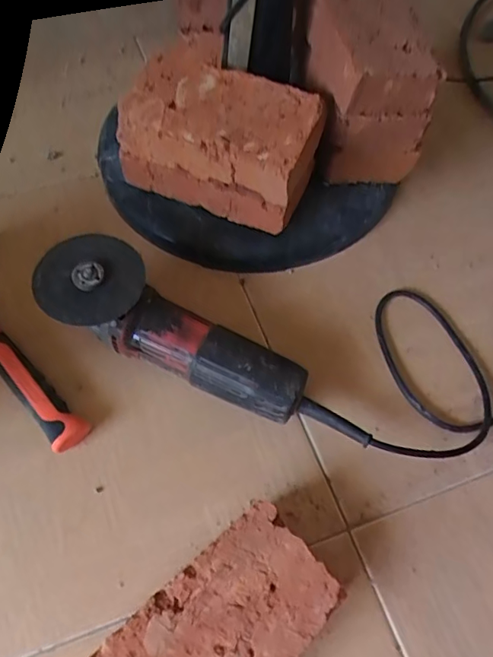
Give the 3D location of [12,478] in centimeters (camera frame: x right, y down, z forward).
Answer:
(-21.2, 13.6, 47.9)

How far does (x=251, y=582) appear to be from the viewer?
0.404 metres

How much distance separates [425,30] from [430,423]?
36.7 centimetres

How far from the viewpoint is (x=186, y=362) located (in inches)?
19.08

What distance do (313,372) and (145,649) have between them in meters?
0.287

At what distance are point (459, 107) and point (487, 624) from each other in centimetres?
59.0

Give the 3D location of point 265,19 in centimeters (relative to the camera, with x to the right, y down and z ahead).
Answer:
(1.7, -28.6, 48.9)

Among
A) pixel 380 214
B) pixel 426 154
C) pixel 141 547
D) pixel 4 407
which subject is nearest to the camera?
pixel 141 547

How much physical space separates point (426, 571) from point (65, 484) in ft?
1.080

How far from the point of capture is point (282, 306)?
0.579m

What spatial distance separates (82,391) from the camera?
20.59 inches

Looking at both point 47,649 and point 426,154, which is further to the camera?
point 426,154

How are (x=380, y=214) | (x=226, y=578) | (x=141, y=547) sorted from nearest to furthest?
(x=226, y=578) < (x=141, y=547) < (x=380, y=214)

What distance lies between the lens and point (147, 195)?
1.959 feet

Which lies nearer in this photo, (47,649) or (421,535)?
(47,649)

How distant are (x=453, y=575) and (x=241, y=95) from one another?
478 mm

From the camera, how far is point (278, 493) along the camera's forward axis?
486 millimetres

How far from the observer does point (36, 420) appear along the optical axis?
1.624 feet

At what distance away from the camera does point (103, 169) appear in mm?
647

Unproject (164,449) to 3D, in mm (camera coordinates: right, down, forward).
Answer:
(-77, 114, 498)

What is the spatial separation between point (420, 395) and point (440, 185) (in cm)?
29.7

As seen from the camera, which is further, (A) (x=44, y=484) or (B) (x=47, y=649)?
(A) (x=44, y=484)

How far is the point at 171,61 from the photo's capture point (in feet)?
1.696
